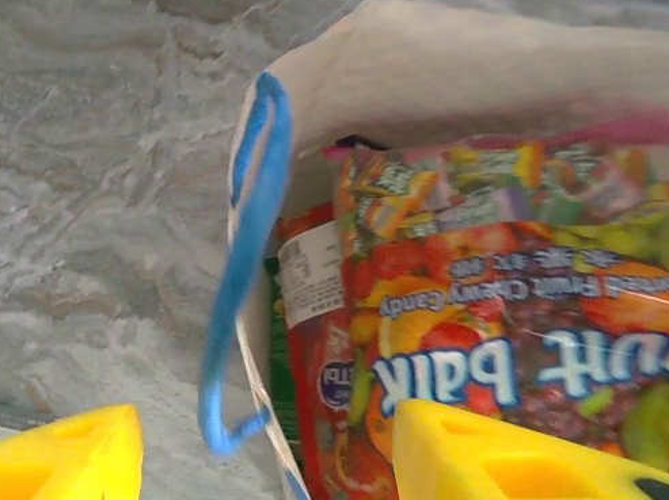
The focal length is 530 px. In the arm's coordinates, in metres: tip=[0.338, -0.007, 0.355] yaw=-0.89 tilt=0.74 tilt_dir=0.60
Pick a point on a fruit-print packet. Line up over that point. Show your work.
Fruit-print packet: pixel (512, 316)
Where the gripper would land: (234, 399)
Gap right in the picture ≈ 0.121 m
Gap up in the picture ≈ 0.040 m
Picture right, in the arm's axes = (cos(yaw), sin(yaw)) = (cos(-0.89), sin(-0.89)) = (0.629, -0.777)
Picture up, in the arm's axes = (-sin(yaw), cos(yaw)) = (0.777, 0.629)
Move = gap right × picture right + gap up × picture up = 0.121 × (0.629, -0.777) + 0.040 × (0.777, 0.629) = (0.107, -0.069) m
New position = tip + move = (0.338, -0.007) + (0.107, -0.069) = (0.445, -0.076) m
Distance to move = √(0.107² + (-0.069)²) = 0.127 m
Lined up before moving (within 0.02 m)? 0.127 ≥ 0.02, so no
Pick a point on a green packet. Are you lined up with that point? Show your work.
Green packet: pixel (282, 392)
Where the gripper would land: (234, 399)
Gap right in the picture ≈ 0.032 m
Gap up in the picture ≈ 0.006 m
Picture right, in the arm's axes = (cos(yaw), sin(yaw)) = (cos(-0.89), sin(-0.89)) = (0.629, -0.777)
Picture up, in the arm's axes = (-sin(yaw), cos(yaw)) = (0.777, 0.629)
Move = gap right × picture right + gap up × picture up = 0.032 × (0.629, -0.777) + 0.006 × (0.777, 0.629) = (0.025, -0.021) m
New position = tip + move = (0.338, -0.007) + (0.025, -0.021) = (0.363, -0.028) m
Distance to move = √(0.025² + (-0.021)²) = 0.033 m
Lined up (within 0.02 m)? 0.033 ≥ 0.02, so no
